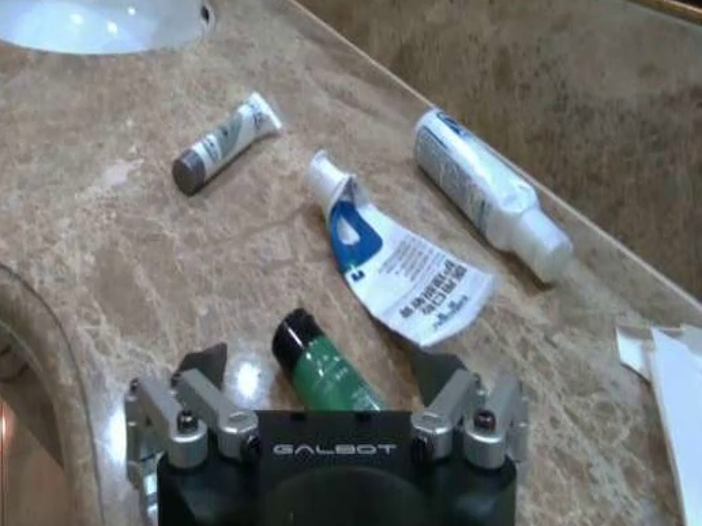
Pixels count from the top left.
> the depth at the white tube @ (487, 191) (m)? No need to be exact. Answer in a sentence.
Along the camera's viewing axis, the white tube @ (487, 191) is 0.31 metres out.
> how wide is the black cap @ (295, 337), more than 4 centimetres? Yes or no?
no
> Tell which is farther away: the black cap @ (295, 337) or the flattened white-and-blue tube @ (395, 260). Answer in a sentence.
Between the black cap @ (295, 337) and the flattened white-and-blue tube @ (395, 260), the more distant from the lens is the flattened white-and-blue tube.
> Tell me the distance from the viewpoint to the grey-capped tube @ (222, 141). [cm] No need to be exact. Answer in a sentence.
The grey-capped tube @ (222, 141) appears at a camera distance of 34 centimetres.
